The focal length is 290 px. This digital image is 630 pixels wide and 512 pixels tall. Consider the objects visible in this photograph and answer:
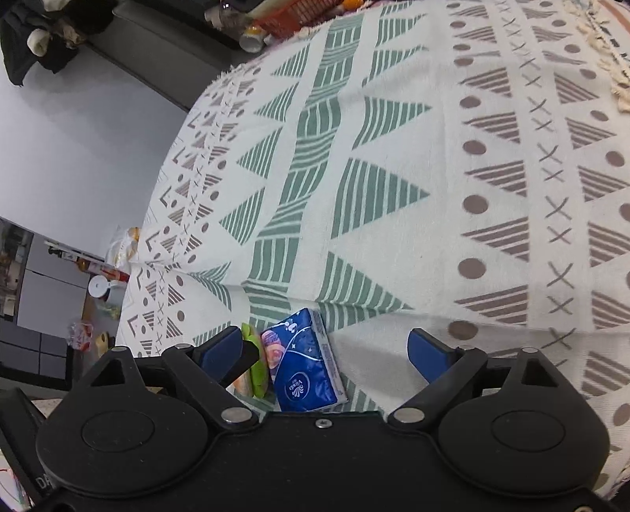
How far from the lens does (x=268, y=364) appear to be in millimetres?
207

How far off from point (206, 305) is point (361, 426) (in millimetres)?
286

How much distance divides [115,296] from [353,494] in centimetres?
156.7

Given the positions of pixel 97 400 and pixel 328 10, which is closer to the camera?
pixel 97 400

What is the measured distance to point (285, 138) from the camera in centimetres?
30.9

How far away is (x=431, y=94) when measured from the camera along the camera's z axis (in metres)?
0.210

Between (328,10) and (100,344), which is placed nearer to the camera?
(328,10)

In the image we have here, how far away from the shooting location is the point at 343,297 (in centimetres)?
20.3

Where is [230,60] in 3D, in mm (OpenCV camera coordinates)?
(-221, -473, 558)

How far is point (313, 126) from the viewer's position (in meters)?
0.288

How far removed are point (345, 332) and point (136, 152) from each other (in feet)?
4.806

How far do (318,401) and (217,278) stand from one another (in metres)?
0.162

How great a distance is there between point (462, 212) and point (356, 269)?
8.3 centimetres

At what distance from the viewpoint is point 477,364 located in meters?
0.076

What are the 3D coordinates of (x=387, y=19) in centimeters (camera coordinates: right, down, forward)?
(8.2, -30.8, 27.6)

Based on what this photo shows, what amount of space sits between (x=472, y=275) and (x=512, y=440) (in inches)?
5.36

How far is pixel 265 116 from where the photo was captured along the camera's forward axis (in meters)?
0.346

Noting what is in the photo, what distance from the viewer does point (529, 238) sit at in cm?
15.1

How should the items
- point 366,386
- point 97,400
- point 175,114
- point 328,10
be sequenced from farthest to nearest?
point 175,114, point 328,10, point 366,386, point 97,400

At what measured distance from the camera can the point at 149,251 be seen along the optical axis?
0.437 m

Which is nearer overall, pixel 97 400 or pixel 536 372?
pixel 97 400

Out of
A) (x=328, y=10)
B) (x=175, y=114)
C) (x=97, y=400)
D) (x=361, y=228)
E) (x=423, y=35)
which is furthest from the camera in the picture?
(x=175, y=114)

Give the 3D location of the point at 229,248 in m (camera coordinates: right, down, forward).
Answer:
(-0.103, -0.013, 0.311)
